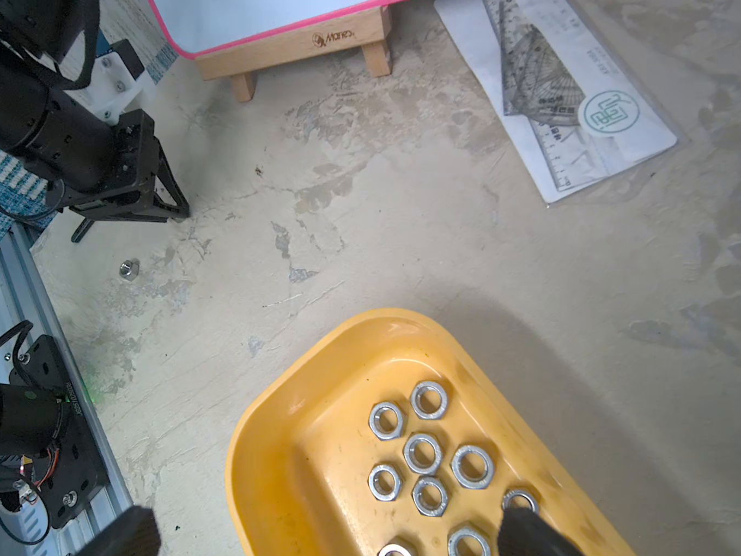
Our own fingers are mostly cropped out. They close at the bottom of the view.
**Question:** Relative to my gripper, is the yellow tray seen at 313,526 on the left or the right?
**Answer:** Left.

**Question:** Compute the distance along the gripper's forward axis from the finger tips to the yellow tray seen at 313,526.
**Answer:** 11.0 cm.

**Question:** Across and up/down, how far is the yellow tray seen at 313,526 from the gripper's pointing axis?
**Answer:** 1.1 cm to the left and 14.8 cm down.

